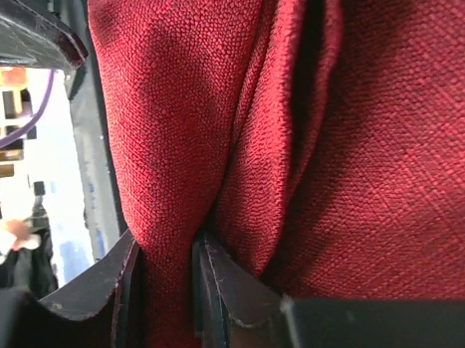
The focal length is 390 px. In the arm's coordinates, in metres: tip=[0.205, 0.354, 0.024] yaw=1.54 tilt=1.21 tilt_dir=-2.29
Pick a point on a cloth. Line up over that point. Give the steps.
Cloth: at (302, 98)
Spot straight below the gripper: (210, 233)
Offset right in the picture ≈ 0.053 m
Offset up in the picture ≈ 0.053 m
Picture right, in the arm's axes = (cos(yaw), sin(yaw)) = (cos(1.54), sin(1.54)) = (0.031, 1.000)
Picture up, in the arm's axes = (-sin(yaw), cos(yaw)) = (-1.000, 0.031)
Move = offset right · picture right + offset up · picture up = 0.053 · (0.031, 1.000) + 0.053 · (-1.000, 0.031) = (-0.051, 0.055) m
Goal = tip + move = (0.205, 0.354) + (-0.051, 0.055) = (0.154, 0.409) m
Distance to move = √((-0.051)² + 0.055²) = 0.075 m
Lined up already (within 0.02 m)? 0.075 ≥ 0.02, so no
